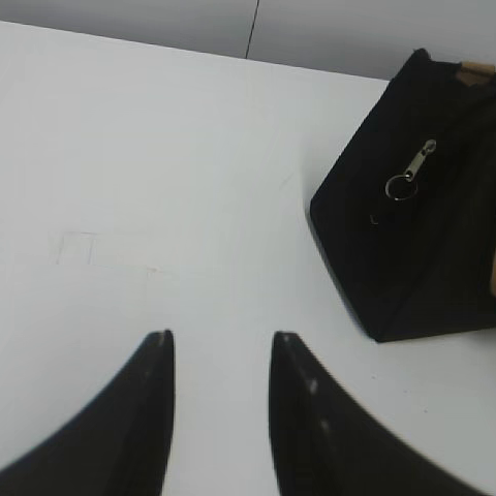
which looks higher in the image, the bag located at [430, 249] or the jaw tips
the bag located at [430, 249]

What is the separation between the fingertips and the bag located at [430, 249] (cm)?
29.2 centimeters

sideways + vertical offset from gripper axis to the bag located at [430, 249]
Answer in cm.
15.1 centimeters right, 6.7 centimeters down

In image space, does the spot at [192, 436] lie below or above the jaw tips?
below

